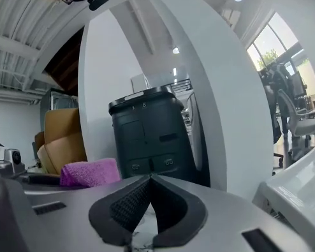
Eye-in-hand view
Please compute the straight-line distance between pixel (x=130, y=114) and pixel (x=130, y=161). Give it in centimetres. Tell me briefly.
Straight-line distance, pixel (x=130, y=114) to pixel (x=130, y=161): 32.7 centimetres.
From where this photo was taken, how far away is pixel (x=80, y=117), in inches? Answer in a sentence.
Seen from the camera, pixel (x=80, y=117) lies at a depth of 25.2 inches.
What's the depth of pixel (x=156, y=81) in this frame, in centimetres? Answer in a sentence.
Measured from the camera, pixel (x=156, y=81) is 565.0 centimetres away.
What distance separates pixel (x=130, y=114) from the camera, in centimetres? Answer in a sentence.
Pixel (x=130, y=114) has a depth from the camera of 63.1 centimetres.
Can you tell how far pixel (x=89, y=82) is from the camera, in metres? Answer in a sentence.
The camera sees pixel (x=89, y=82) at a depth of 0.695 metres.
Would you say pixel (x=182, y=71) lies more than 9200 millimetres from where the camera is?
no
